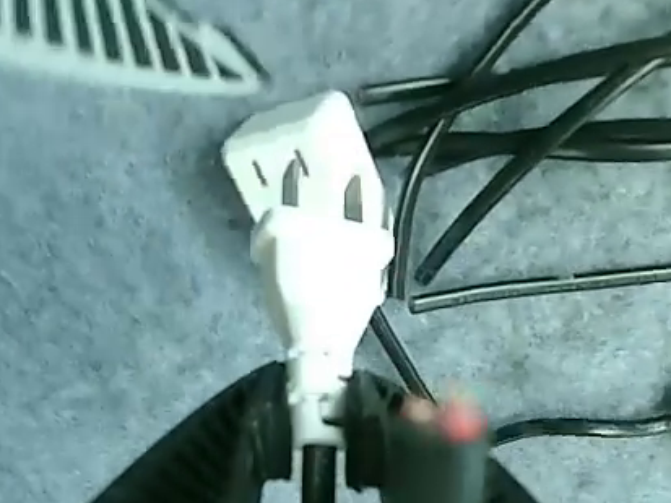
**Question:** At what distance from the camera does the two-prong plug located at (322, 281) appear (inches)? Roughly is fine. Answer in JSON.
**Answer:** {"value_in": 5}

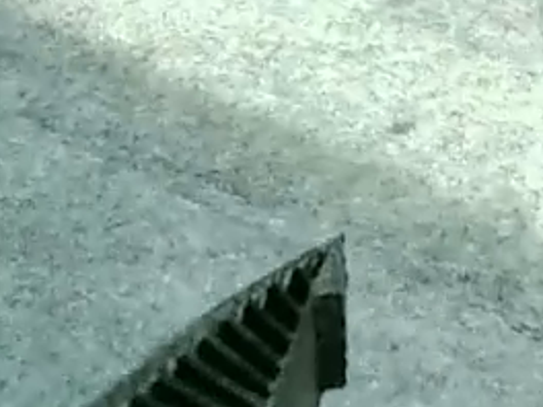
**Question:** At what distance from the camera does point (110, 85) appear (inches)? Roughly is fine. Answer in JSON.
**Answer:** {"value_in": 10}

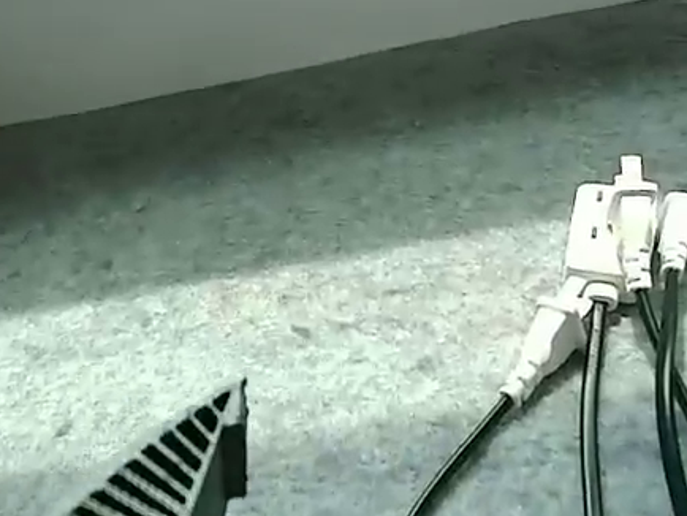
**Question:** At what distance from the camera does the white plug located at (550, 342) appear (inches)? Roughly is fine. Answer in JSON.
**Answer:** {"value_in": 10}

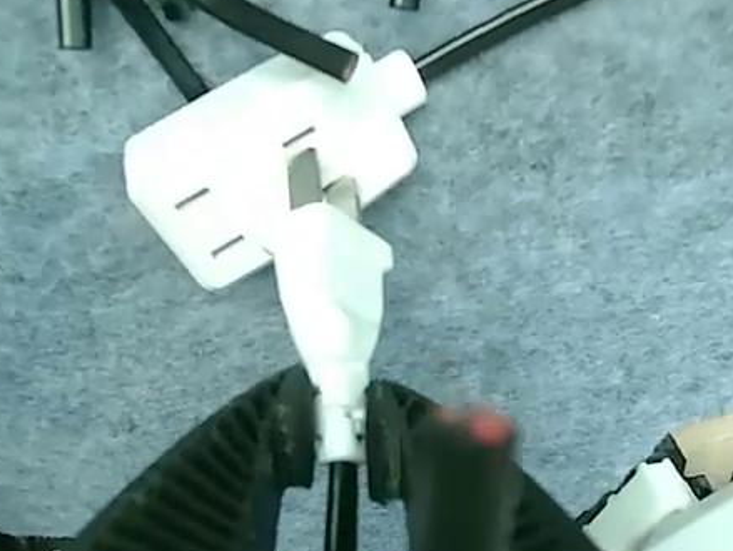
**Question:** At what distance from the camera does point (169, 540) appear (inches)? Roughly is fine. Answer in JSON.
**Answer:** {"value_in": 4}

